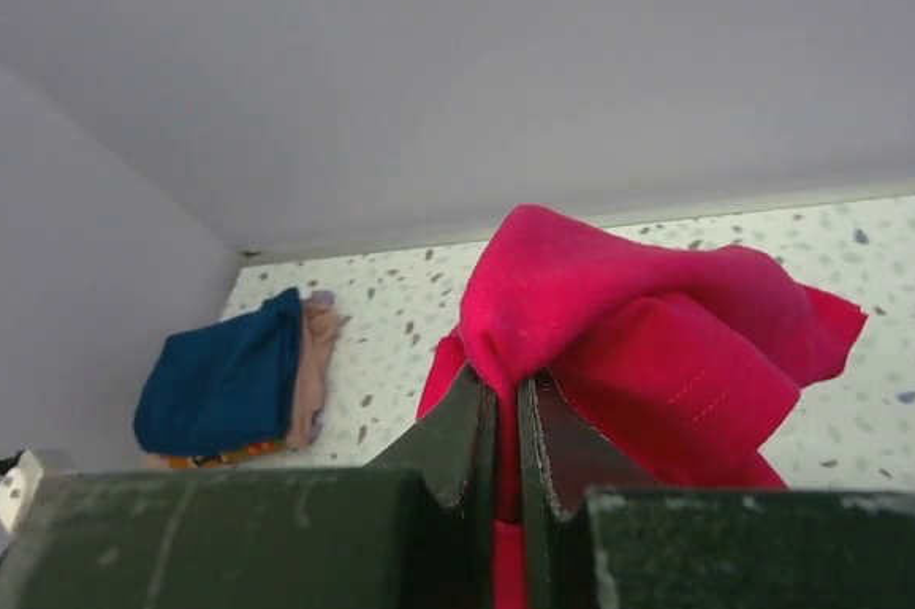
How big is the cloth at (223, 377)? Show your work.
Real size ≈ 20.8 cm
Edge pixels: (141, 396), (297, 361)
Apparent size = √((297 − 141)² + (396 − 361)²) = 160 px
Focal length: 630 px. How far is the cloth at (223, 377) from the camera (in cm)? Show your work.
Depth = focal length × real size / apparent size = 630 × 20.8 / 160 = 81.9 cm
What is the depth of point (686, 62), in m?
0.62
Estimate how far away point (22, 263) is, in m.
0.79
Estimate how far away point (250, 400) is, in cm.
77.7
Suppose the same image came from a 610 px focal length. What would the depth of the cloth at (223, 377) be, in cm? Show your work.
Depth = focal length × real size / apparent size = 610 × 20.8 / 160 = 79.3 cm
